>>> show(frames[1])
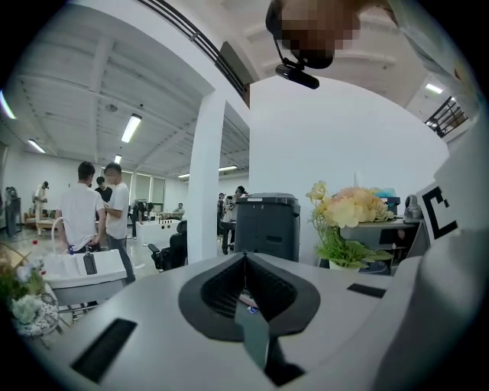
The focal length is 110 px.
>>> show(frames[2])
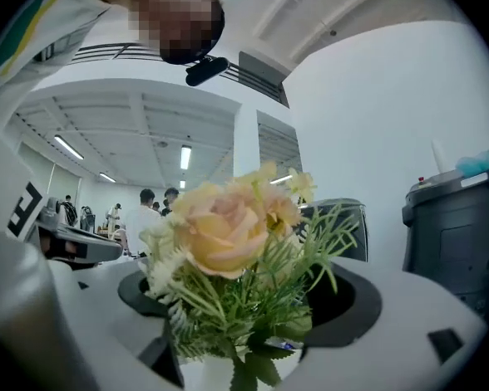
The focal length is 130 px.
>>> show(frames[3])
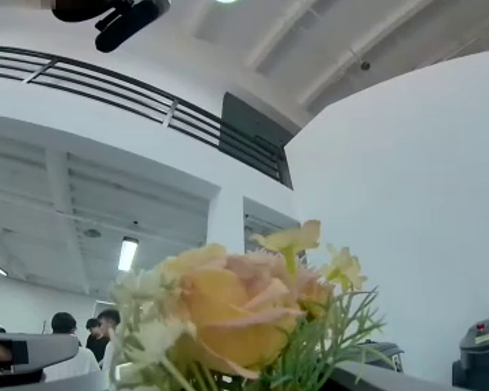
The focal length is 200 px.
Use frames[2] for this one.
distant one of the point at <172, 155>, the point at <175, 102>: point at <172, 155>
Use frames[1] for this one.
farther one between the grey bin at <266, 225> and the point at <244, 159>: point at <244, 159>
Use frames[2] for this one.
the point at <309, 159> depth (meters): 1.62
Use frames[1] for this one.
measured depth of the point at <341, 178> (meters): 1.31
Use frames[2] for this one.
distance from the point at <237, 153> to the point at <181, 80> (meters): 1.13
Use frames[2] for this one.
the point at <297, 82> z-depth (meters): 1.74
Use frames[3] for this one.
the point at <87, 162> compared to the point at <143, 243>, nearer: point at <87, 162>
